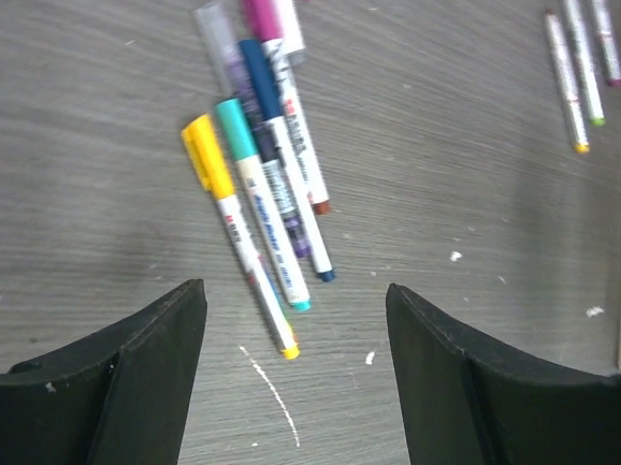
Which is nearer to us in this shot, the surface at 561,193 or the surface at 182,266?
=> surface at 182,266
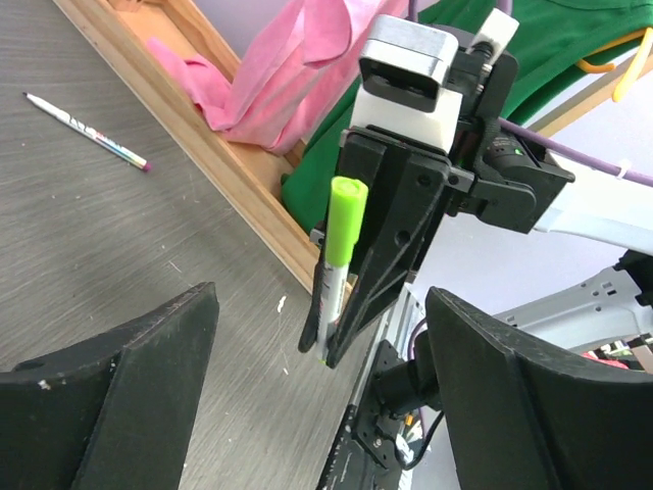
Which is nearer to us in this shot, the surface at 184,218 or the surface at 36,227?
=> surface at 36,227
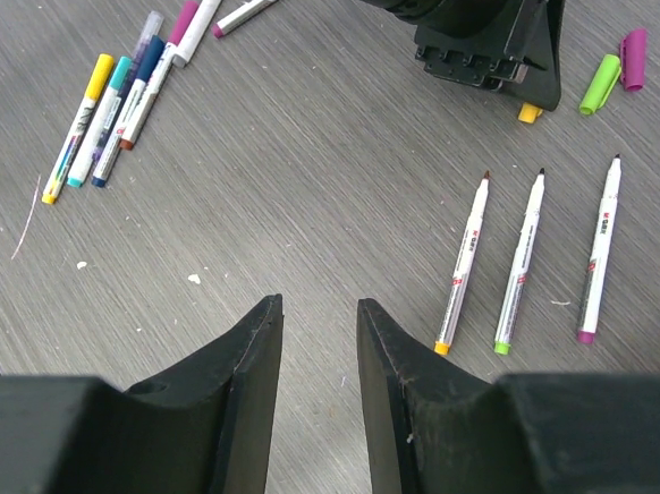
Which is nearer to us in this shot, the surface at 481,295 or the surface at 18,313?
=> surface at 481,295
